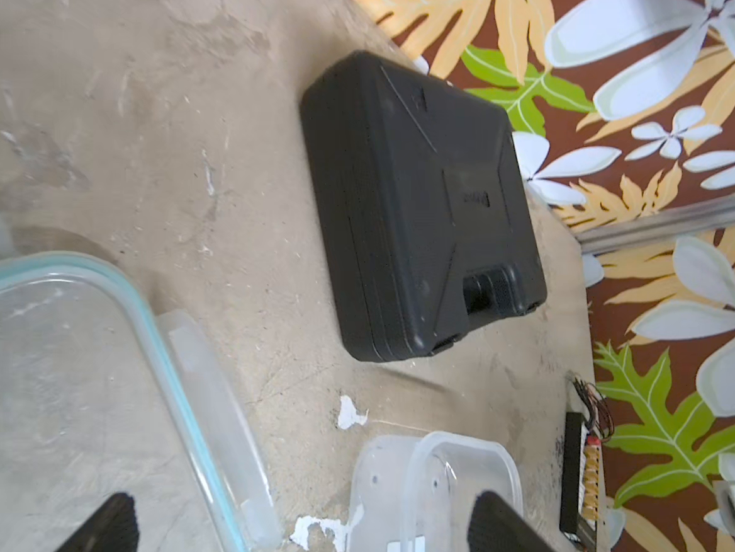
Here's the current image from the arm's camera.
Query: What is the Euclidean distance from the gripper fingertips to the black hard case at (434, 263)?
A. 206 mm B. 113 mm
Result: A
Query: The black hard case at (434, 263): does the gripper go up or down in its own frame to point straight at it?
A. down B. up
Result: A
